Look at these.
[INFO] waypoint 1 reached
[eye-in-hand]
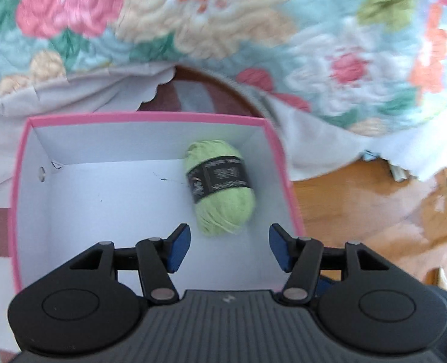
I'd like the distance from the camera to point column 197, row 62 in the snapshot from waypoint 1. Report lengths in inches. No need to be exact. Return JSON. {"value_in": 9}
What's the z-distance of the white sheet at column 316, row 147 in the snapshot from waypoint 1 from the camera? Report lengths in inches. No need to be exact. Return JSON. {"value_in": 13}
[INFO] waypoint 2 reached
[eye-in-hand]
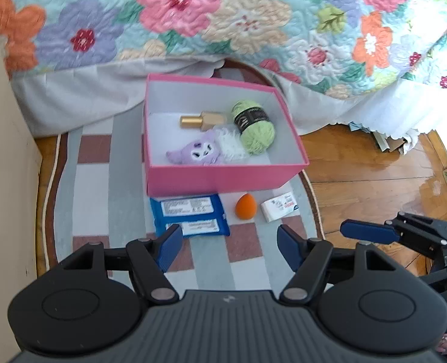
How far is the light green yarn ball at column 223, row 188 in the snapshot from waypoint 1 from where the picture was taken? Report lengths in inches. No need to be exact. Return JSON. {"value_in": 11}
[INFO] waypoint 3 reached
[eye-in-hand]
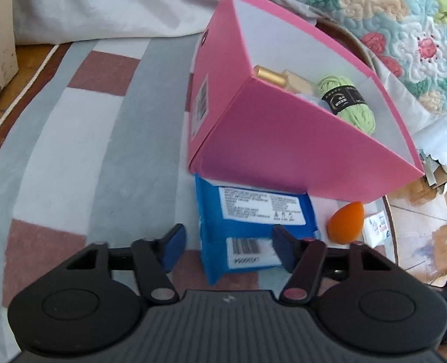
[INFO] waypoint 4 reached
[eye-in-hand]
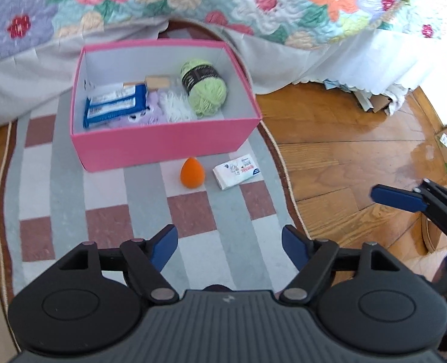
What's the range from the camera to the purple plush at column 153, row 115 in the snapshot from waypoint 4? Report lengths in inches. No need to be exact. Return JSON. {"value_in": 15}
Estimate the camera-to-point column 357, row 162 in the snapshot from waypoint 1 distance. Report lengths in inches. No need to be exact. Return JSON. {"value_in": 22}
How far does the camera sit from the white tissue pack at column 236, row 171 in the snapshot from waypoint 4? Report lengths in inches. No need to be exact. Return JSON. {"value_in": 16}
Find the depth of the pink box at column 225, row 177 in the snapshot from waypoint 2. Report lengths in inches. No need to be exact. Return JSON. {"value_in": 15}
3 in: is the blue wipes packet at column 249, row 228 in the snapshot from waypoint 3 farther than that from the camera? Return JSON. {"value": true}
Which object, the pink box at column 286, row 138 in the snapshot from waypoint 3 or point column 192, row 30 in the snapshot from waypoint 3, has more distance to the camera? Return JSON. {"value": "point column 192, row 30 in the snapshot from waypoint 3"}
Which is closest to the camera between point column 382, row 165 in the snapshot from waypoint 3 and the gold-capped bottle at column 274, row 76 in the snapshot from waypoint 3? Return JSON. {"value": "point column 382, row 165 in the snapshot from waypoint 3"}
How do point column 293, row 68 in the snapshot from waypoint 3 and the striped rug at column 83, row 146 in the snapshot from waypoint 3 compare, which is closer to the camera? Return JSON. {"value": "striped rug at column 83, row 146 in the snapshot from waypoint 3"}
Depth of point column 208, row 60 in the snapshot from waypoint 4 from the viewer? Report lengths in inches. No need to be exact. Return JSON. {"value_in": 17}
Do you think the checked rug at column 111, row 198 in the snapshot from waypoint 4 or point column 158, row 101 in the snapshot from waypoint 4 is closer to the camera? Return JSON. {"value": "checked rug at column 111, row 198 in the snapshot from waypoint 4"}
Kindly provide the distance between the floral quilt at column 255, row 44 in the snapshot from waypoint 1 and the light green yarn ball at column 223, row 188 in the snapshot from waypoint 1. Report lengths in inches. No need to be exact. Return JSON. {"value_in": 6}
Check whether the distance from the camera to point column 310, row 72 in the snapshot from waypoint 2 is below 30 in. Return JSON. {"value": true}
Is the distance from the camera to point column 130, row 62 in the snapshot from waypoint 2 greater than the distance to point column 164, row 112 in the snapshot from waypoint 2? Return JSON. {"value": false}
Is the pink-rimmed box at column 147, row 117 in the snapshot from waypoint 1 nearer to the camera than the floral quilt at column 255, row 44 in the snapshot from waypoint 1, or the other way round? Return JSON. {"value": "floral quilt"}
